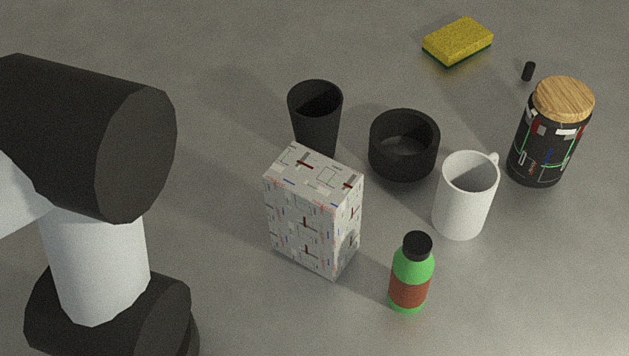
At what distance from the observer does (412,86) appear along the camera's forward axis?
2.977 ft

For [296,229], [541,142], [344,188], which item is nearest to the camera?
[344,188]

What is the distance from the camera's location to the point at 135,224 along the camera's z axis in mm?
496

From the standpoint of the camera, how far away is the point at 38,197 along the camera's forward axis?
42.7cm

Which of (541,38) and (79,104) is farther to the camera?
(541,38)

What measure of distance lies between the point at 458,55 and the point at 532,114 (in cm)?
24.9

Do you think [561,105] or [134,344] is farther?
[561,105]

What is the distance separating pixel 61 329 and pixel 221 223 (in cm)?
26.3

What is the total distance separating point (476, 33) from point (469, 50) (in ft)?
0.12

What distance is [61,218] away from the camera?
1.482 ft

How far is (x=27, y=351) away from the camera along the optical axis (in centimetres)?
66.1

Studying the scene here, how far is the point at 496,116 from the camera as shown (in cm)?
86.4

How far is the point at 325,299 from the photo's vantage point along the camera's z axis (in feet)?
2.27

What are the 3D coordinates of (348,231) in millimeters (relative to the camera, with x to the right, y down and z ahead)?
(38, 60, 659)

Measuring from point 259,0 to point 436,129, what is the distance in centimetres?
45.2

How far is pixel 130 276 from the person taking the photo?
515 millimetres

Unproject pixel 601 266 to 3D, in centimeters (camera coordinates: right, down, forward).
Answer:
(34.7, 10.7, 70.8)
